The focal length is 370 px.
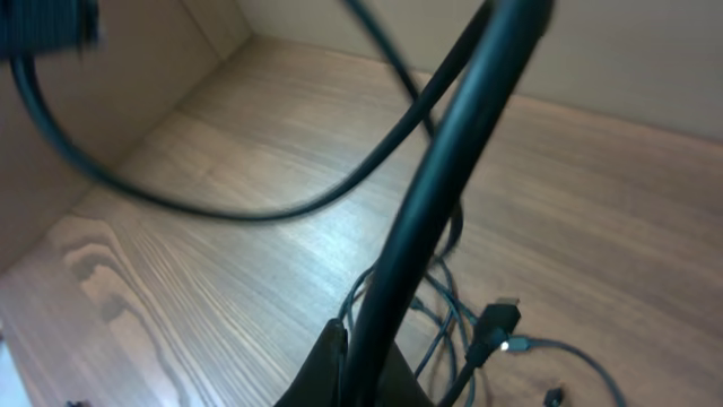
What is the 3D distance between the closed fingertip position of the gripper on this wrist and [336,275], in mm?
408

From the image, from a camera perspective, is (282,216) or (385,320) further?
(282,216)

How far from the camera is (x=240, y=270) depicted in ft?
1.794

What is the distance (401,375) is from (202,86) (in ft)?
3.041

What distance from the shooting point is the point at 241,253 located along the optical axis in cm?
56.3

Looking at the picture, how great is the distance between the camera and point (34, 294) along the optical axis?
0.656 m

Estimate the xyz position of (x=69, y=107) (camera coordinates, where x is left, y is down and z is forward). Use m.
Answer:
(0.551, -0.181, 0.693)

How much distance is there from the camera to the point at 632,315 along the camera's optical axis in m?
0.373

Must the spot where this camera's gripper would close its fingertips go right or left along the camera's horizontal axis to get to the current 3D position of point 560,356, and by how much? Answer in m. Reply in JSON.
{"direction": "right", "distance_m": 0.209}

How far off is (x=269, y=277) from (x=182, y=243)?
0.192 metres

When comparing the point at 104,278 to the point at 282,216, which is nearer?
the point at 282,216

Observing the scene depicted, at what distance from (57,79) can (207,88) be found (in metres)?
0.276

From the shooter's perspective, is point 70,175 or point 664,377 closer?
point 664,377

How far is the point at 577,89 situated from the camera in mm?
505

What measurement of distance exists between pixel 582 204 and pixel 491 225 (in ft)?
0.362

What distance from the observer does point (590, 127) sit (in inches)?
19.70

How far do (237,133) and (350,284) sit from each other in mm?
411

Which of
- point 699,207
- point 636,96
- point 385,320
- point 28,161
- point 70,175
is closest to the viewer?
point 385,320

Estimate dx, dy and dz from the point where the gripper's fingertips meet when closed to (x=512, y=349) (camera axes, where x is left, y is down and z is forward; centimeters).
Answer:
(-16.5, 12.2, 29.3)

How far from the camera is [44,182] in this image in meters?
0.707

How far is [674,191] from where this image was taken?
1.390 feet

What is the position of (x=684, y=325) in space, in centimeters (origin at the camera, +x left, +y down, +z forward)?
(-32.0, 12.0, 35.6)

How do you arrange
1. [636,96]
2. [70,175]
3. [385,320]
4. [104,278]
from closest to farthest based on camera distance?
1. [385,320]
2. [636,96]
3. [104,278]
4. [70,175]

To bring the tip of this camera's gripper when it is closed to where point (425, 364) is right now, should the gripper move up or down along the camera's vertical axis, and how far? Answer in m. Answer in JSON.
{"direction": "down", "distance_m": 0.145}

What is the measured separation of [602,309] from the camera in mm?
383

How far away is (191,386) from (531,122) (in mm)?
593

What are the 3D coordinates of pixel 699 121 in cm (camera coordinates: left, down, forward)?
(-41.2, -9.8, 43.7)
